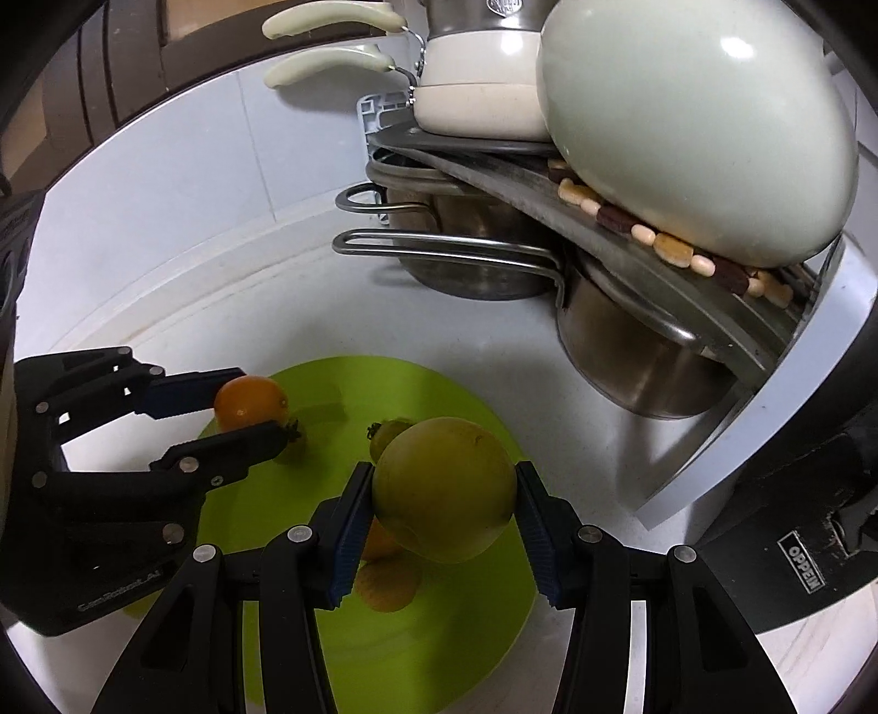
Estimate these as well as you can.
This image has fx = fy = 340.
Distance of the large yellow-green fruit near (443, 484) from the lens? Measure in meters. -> Approximately 0.09 meters.
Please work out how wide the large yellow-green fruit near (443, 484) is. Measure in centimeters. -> Around 4 centimeters across.
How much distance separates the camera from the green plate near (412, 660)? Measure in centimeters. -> 11 centimeters, roughly.
